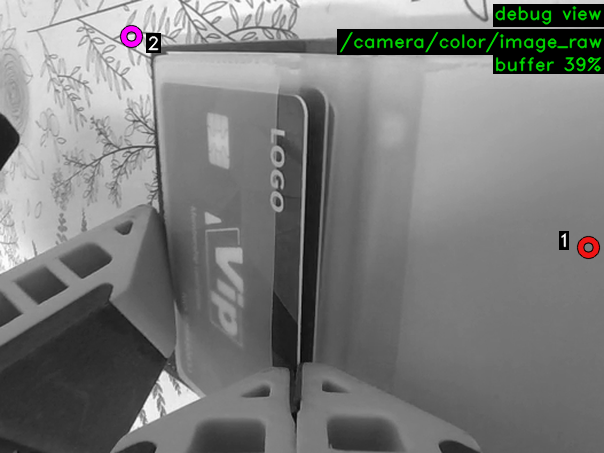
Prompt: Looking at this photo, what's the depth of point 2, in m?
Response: I'd estimate 0.142 metres.

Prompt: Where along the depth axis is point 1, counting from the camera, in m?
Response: The camera is 0.069 metres from point 1.

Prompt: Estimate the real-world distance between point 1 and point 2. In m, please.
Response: 0.138 metres or so.

